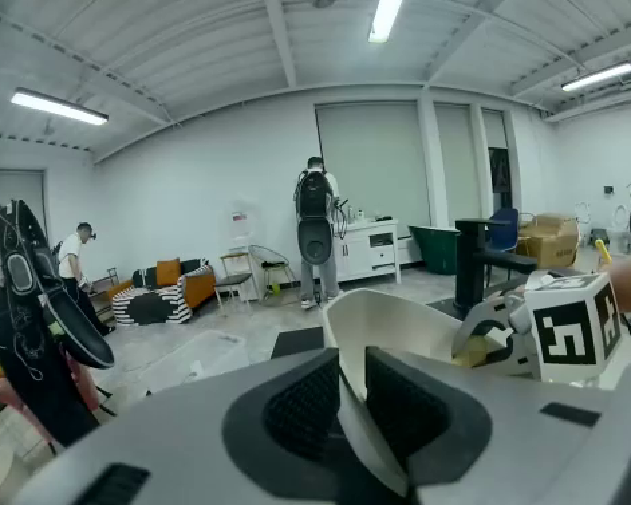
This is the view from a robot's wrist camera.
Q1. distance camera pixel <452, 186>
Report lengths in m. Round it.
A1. 2.6 m, roughly.

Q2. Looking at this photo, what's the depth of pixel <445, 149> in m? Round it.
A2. Close to 2.5 m.

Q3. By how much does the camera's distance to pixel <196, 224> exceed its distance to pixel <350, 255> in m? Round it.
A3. Looks like 0.5 m.

